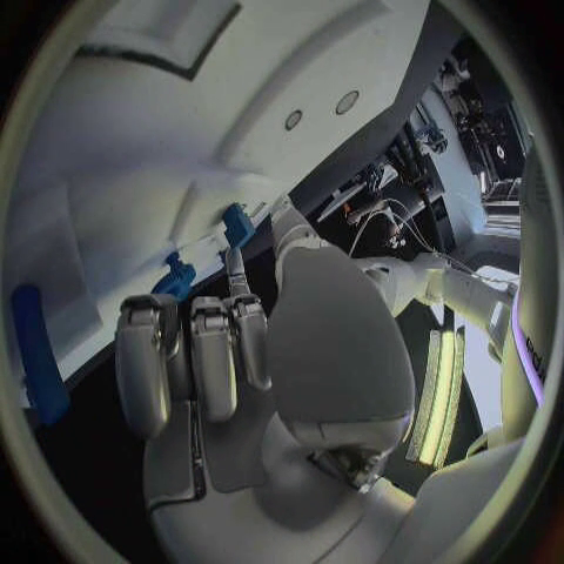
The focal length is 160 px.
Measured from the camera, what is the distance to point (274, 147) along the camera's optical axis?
9.1 centimetres

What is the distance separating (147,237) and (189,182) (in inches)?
1.59

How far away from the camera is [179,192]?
0.072m

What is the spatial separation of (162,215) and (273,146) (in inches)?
3.00

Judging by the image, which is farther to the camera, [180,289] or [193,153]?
[180,289]

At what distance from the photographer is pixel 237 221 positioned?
4.67 inches

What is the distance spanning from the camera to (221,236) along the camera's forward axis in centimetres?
18.1

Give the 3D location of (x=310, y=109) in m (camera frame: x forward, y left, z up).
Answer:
(0.074, -0.020, 0.084)

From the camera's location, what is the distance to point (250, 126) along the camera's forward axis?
0.207 feet

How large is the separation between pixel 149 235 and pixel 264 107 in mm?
88

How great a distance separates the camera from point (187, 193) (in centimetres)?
7.7

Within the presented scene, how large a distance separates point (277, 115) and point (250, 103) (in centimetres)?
1.7

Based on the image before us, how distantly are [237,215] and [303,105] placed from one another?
78mm

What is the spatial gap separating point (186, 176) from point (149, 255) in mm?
60

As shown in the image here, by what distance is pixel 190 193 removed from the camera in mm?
79

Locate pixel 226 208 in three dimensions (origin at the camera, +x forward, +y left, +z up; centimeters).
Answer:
(12.3, 4.3, 4.9)

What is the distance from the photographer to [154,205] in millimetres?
65

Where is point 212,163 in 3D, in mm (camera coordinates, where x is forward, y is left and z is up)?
(73, 35, 51)

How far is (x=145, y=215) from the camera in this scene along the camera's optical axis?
0.064 meters
